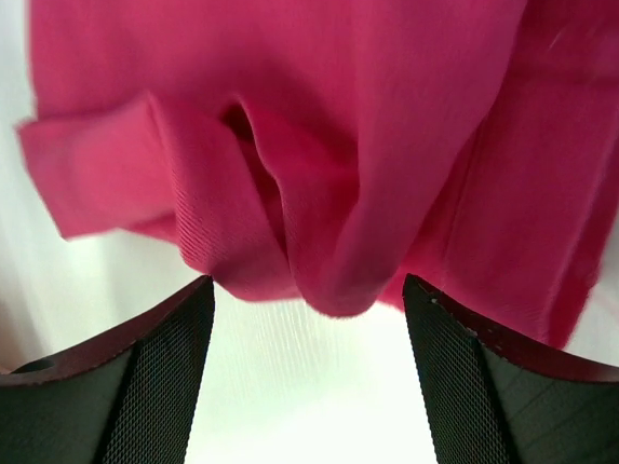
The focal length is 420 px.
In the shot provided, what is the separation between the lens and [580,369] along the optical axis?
0.224 ft

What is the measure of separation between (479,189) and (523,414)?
10.7 centimetres

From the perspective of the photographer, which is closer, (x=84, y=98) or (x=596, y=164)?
(x=596, y=164)

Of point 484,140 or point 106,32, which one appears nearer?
point 484,140

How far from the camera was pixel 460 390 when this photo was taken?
0.304ft

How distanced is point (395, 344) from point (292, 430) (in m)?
0.123

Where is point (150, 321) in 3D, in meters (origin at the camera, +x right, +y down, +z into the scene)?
(-0.039, 0.022, 0.104)

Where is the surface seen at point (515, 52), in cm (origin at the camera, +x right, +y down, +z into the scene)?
(7.2, -6.3, 14.6)

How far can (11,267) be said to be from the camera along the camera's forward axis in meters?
0.503

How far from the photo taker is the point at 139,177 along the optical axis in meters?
0.209

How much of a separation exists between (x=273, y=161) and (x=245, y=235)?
0.099 ft

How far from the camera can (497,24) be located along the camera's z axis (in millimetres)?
130

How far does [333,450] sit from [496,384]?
9.61 inches

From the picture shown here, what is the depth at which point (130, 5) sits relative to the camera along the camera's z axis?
0.808ft

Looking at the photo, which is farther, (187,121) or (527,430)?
(187,121)

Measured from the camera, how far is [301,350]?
0.274 meters

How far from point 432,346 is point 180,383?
0.068 meters

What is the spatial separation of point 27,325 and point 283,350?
1.375ft

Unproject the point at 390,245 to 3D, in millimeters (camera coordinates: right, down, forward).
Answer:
(29, 5, 151)

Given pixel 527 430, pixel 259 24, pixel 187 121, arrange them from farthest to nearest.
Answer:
pixel 259 24
pixel 187 121
pixel 527 430

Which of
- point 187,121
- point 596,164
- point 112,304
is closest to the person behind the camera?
point 596,164

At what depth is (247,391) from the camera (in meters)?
0.318

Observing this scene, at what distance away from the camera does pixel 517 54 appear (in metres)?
0.145
